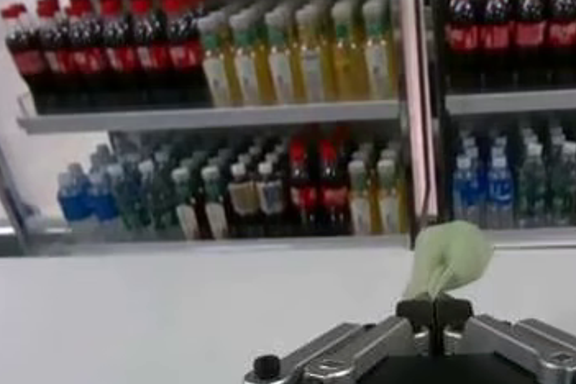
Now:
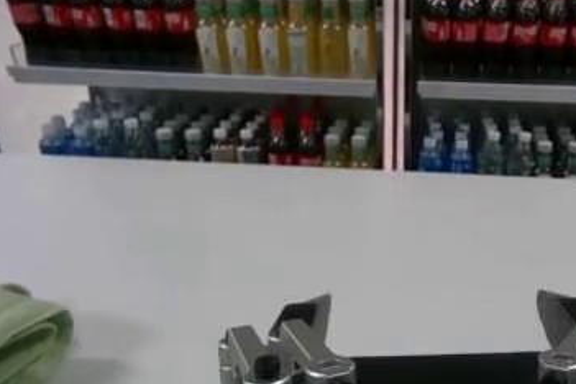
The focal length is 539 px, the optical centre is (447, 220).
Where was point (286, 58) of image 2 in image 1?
[300, 84]
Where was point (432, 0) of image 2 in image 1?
[455, 5]
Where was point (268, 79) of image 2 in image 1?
[283, 108]
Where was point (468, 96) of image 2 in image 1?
[503, 108]
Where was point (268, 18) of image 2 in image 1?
[277, 43]
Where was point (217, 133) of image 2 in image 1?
[235, 170]
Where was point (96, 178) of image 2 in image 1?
[42, 288]
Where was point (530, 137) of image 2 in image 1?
out of view
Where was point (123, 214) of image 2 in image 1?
[58, 352]
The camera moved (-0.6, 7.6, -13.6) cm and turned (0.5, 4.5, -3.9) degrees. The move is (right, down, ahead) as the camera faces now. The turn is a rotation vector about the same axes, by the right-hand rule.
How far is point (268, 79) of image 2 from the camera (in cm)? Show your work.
Match in image 1: (283, 108)
Lens distortion: small
With the camera's turn undone = (283, 108) rotated by (-0.5, -4.5, 3.9) degrees = (244, 97)
Parallax in x = 244 - 268 = -24 px
Pixels from centre = 244 - 447 = -203 px
Depth = (focal length × move right - pixels from centre × move ahead) / parallax = (539 × (-0.6) - (-203) × (-13.6)) / (-24) = (-323.4 - 2760.8) / (-24) = -3084.2 / (-24) = 128.5 cm
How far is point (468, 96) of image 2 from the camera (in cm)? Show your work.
Match in image 1: (503, 108)
Lens distortion: small
With the camera's turn undone = (503, 108) rotated by (-0.5, -4.5, 3.9) degrees = (468, 116)
Parallax in y = 116 - 96 = 20 px
Pixels from centre = 116 - 220 = -104 px
Depth = (focal length × move down - pixels from centre × move ahead) / parallax = (539 × 7.6 - (-104) × (-13.6)) / 20 = (4096.4 - 1414.4) / 20 = 2682 / 20 = 134.1 cm
